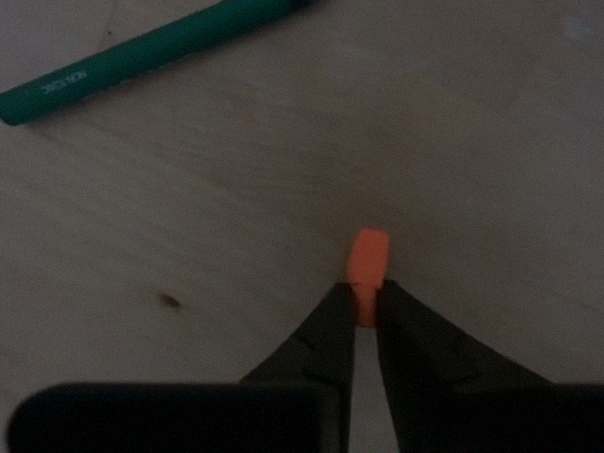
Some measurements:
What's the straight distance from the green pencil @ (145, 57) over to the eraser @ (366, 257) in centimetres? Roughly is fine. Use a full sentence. distance from the green pencil @ (145, 57) to the eraser @ (366, 257) is roughly 7 centimetres
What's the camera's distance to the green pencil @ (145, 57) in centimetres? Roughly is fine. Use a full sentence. From where the picture was taken, the green pencil @ (145, 57) is about 10 centimetres away.
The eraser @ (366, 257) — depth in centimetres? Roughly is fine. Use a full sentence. The eraser @ (366, 257) lies at roughly 10 centimetres from the camera.
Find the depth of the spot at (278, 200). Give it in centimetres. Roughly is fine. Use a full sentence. Seen from the camera, the spot at (278, 200) lies at a depth of 10 centimetres.
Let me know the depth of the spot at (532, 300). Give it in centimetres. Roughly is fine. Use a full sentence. Along the camera's viewing axis, the spot at (532, 300) is 10 centimetres out.
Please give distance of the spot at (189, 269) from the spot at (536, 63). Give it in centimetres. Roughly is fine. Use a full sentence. The 3D distance between the spot at (189, 269) and the spot at (536, 63) comes to 10 centimetres.
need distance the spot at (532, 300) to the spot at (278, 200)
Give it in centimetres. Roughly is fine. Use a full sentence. The spot at (532, 300) and the spot at (278, 200) are 7 centimetres apart.
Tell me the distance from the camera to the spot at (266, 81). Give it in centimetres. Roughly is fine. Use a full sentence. The spot at (266, 81) appears at a camera distance of 10 centimetres.
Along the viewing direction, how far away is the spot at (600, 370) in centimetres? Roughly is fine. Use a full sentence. In this image, the depth of the spot at (600, 370) is roughly 11 centimetres.
